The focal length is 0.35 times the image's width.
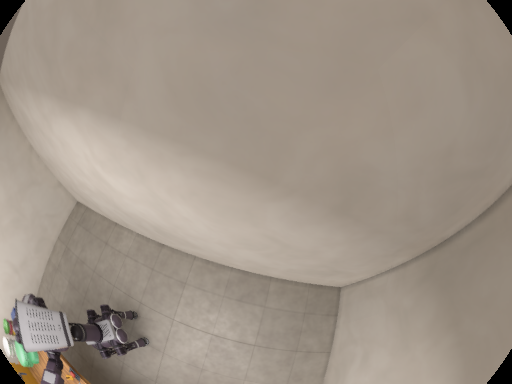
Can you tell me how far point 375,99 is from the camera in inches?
11.41

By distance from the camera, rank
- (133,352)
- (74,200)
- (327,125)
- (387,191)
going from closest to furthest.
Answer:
1. (327,125)
2. (387,191)
3. (133,352)
4. (74,200)

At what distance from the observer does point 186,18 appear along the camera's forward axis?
0.230m

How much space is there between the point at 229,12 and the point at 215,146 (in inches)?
14.56

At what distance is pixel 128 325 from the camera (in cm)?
129.8

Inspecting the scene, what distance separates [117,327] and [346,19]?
7.093ft

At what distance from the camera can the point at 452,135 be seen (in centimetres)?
25.2

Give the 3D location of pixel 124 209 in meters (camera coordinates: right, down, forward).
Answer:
(-1.200, 0.160, 1.342)

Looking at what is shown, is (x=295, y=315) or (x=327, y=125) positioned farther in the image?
(x=295, y=315)

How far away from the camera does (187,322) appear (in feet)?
4.795

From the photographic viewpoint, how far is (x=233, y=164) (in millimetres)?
565

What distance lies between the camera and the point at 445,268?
1.731 feet

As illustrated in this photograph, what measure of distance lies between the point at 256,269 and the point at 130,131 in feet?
5.231

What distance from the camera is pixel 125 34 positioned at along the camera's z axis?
245 mm

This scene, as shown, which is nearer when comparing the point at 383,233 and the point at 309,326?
the point at 383,233

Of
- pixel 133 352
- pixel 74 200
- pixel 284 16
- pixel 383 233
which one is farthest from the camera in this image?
pixel 74 200

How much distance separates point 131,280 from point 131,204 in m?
1.207

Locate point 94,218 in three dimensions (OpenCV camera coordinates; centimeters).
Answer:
(-255.4, 41.9, 203.2)

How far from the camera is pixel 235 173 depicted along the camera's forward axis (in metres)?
0.598

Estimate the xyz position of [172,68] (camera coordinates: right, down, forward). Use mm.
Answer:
(-202, -298, 333)

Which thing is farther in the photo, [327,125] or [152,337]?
[152,337]

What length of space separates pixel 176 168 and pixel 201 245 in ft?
3.218

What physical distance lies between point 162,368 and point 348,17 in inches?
103.73
